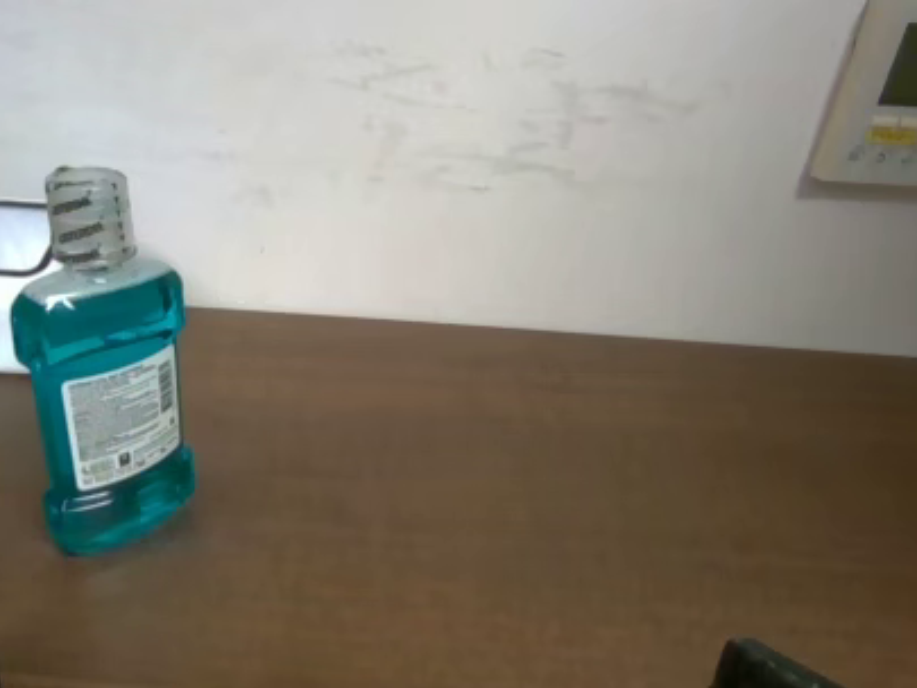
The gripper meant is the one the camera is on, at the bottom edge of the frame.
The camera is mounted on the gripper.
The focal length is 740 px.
Before grasping the bottle, should you move the gripper right?
Options: No | Yes
No
How far is the bottle from where the picture was taken?
Options: 15.4 centimetres | 30.5 centimetres
30.5 centimetres
